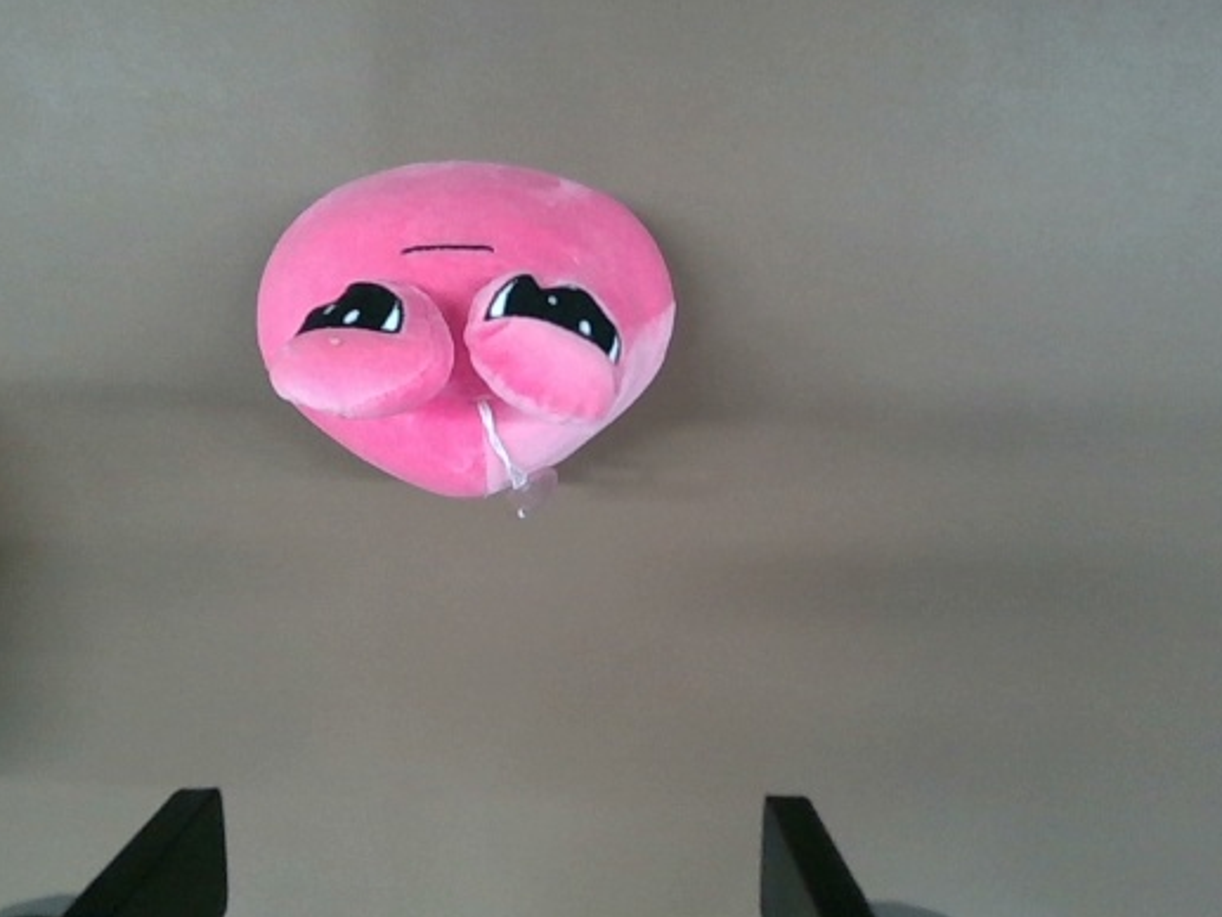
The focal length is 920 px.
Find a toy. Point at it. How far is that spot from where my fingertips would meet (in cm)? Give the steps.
Where the fingertips would meet: at (503, 818), depth ≈ 16.4 cm
Toy: at (466, 315), depth ≈ 33.8 cm
Forward = object depth - fingertip depth = 33.8 - 16.4 = 17.4 cm
Right of the fingertips ≈ -2.5 cm
Down from the fingertips ≈ -12.3 cm
Total distance = √(forward² + right² + down²) = √(17.4² + (-2.5)² + (-12.3)²) = 21.5 cm
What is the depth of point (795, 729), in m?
0.56
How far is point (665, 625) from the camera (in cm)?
54.0
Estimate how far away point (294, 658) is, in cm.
55.3
